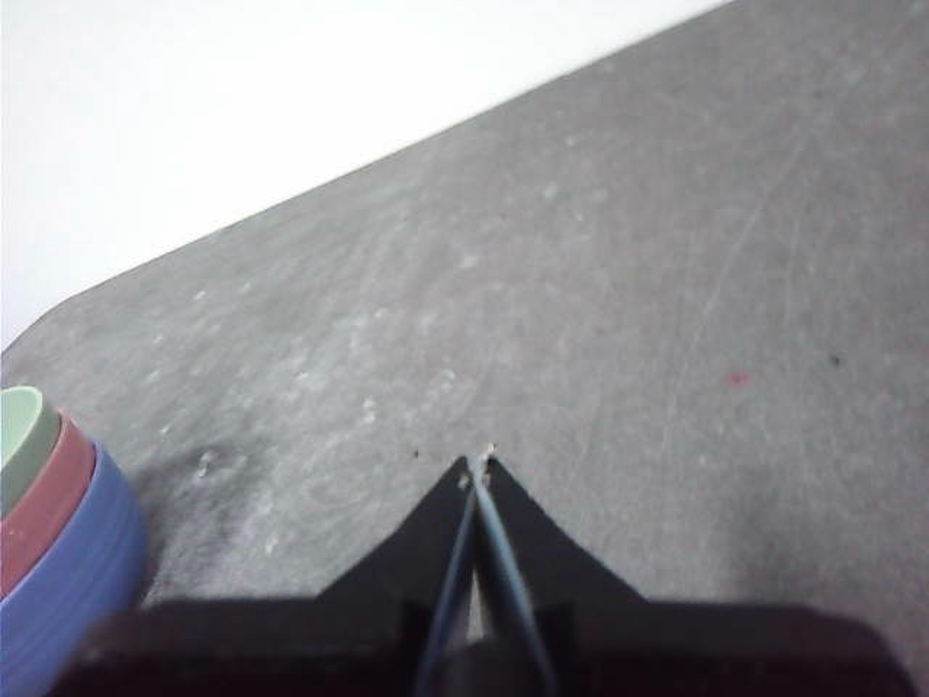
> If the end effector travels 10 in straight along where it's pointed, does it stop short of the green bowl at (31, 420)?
No.
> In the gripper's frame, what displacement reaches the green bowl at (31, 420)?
Left: 20.1 cm, then down: 6.7 cm, then forward: 15.1 cm.
